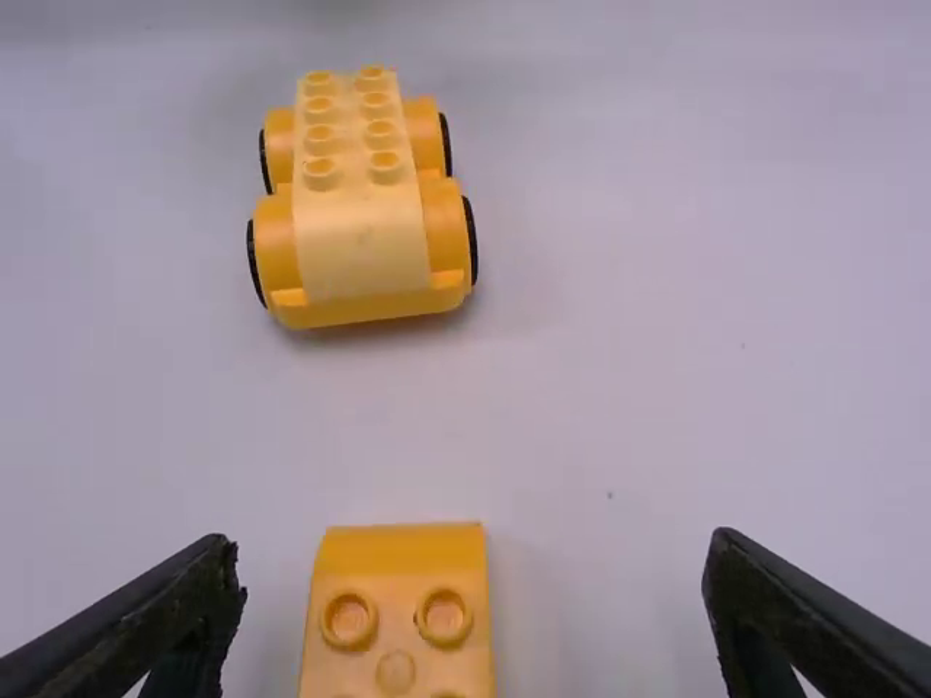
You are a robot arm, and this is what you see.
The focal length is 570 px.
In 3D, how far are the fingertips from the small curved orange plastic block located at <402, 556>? Around 1.4 cm, I'd say.
